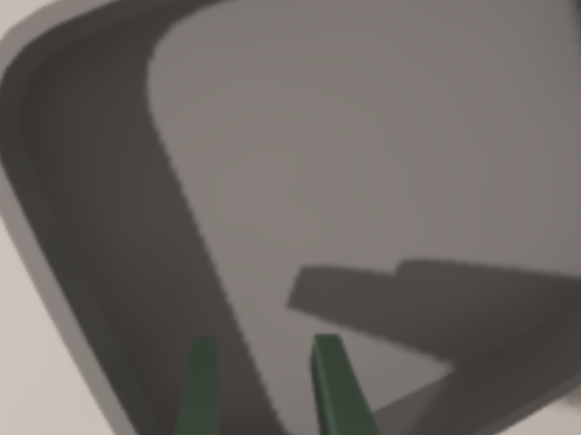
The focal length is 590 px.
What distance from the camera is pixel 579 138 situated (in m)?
0.155

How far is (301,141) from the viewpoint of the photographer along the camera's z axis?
13.4cm

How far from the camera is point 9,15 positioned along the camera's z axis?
115mm

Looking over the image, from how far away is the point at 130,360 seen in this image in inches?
5.21

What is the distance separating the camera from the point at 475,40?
14.1 centimetres

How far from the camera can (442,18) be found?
0.451 ft

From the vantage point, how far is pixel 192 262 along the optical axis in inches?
5.20

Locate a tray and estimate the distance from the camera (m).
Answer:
(357, 172), 0.139 m

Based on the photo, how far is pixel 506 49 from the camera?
5.65 inches
